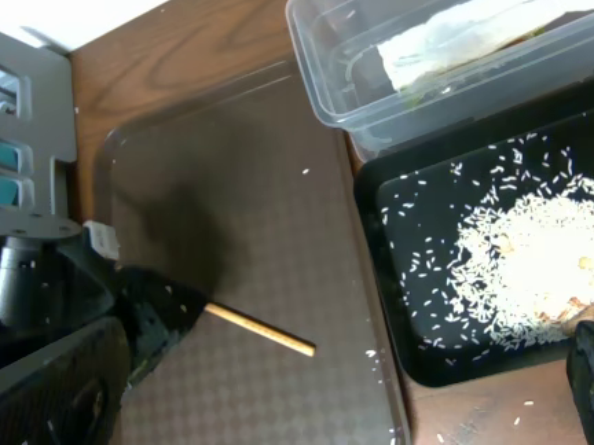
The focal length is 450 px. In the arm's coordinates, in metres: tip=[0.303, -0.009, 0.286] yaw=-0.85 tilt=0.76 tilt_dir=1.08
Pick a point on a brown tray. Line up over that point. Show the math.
Brown tray: pixel (226, 205)
Where the gripper would land: (459, 332)
Offset right in the picture ≈ -0.226 m
Offset up in the picture ≈ 0.124 m
Picture right, in the arm's axes = (cos(yaw), sin(yaw)) = (cos(-0.85), sin(-0.85)) = (0.660, -0.751)
Picture up, in the arm's axes = (-sin(yaw), cos(yaw)) = (0.751, 0.660)
Move = offset right × picture right + offset up × picture up = -0.226 × (0.660, -0.751) + 0.124 × (0.751, 0.660) = (-0.056, 0.252) m
Target = tip + move = (0.303, -0.009) + (-0.056, 0.252) = (0.247, 0.243) m
Length of the move = √((-0.056)² + 0.252²) = 0.258 m
Lined up already (within 0.02 m)? 0.258 ≥ 0.02, so no
